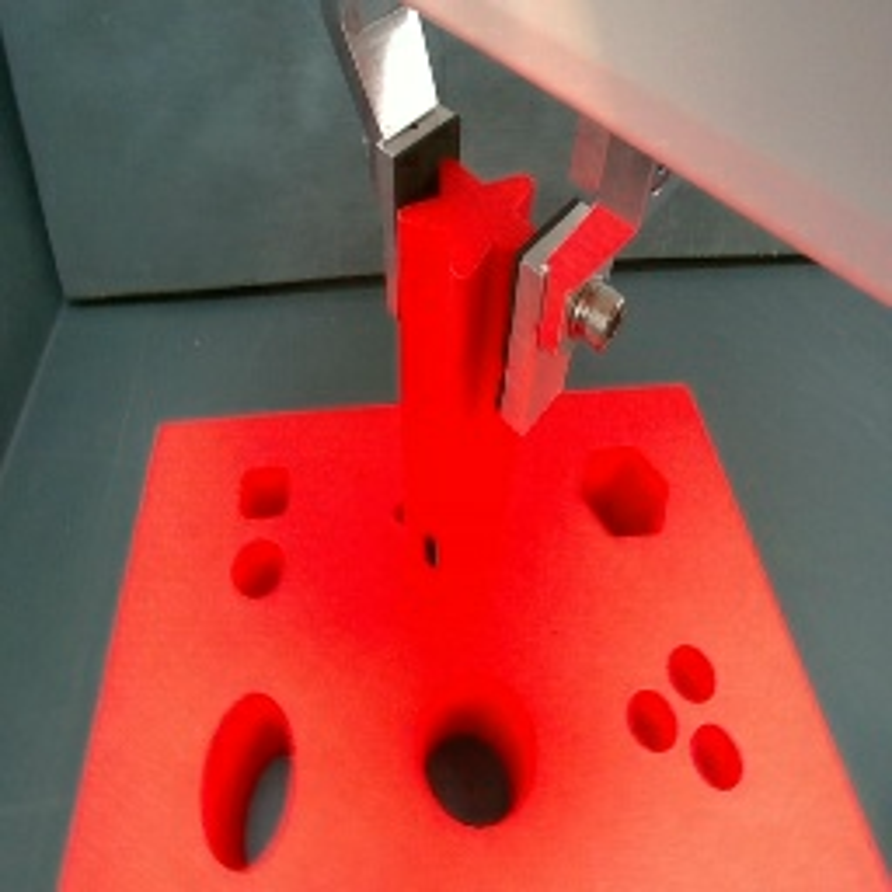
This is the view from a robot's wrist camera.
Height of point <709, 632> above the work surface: 4.9 centimeters.
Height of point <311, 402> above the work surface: 0.0 centimeters.
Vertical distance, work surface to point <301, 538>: 4.9 centimeters.
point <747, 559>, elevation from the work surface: 4.9 centimeters.
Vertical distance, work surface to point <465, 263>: 14.8 centimeters.
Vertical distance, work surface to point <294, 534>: 4.8 centimeters.
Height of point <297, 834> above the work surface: 4.9 centimeters.
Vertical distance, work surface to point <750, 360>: 0.0 centimeters.
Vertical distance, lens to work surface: 21.9 centimeters.
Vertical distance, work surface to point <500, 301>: 13.9 centimeters.
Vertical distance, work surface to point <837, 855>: 4.8 centimeters.
